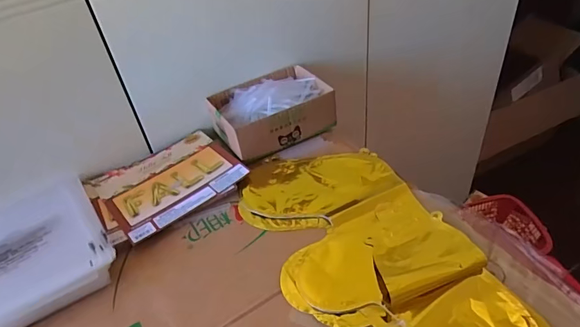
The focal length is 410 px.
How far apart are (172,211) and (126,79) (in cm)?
22.3

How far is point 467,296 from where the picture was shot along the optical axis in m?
0.434

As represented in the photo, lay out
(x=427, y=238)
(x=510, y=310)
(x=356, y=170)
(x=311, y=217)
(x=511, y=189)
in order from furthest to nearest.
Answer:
(x=511, y=189) > (x=356, y=170) > (x=311, y=217) > (x=427, y=238) > (x=510, y=310)

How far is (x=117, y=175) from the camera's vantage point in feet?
2.141

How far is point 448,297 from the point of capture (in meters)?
0.434

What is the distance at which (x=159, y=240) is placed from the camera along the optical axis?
0.544m

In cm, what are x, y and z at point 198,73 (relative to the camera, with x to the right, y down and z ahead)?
(-16.3, -16.2, 73.0)

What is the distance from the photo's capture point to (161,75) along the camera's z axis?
0.680m

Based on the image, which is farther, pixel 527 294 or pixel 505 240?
pixel 505 240

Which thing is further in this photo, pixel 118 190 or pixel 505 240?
pixel 118 190

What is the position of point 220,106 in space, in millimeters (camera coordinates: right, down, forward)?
(-121, -99, 708)

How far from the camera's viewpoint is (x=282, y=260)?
500mm

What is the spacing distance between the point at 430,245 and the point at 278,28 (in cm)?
49.5

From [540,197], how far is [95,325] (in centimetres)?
233.8

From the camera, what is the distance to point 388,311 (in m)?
0.433

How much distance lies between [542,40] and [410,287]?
1.458m

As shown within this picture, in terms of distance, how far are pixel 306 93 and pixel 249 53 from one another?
166 mm

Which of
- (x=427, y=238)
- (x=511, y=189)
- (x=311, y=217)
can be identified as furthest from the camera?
(x=511, y=189)

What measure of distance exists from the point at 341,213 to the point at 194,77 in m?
0.372

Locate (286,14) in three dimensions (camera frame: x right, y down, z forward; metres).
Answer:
(-0.006, -0.278, 0.763)

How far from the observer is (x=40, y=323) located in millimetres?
472

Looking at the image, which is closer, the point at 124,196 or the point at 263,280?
the point at 263,280

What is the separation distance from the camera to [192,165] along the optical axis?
64.6 centimetres
